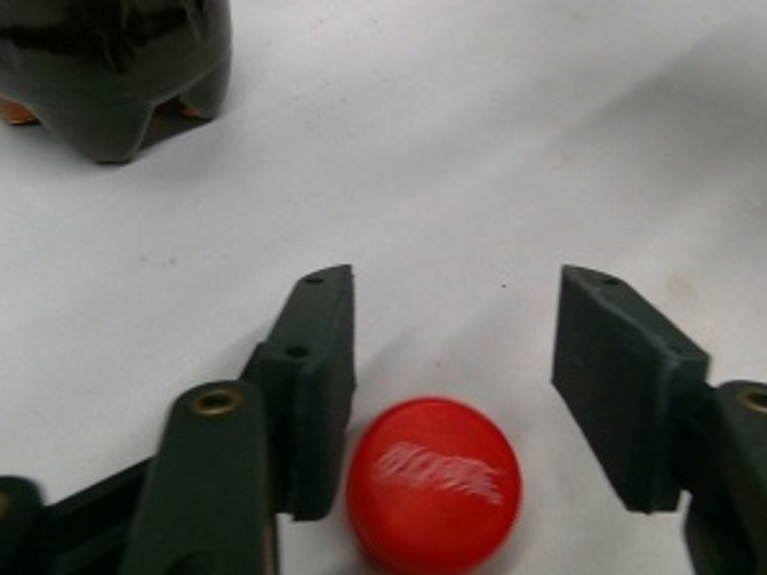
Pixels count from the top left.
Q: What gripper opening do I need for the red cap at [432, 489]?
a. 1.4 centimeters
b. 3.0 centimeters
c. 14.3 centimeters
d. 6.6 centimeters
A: b
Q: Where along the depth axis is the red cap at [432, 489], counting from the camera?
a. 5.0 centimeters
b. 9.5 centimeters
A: b
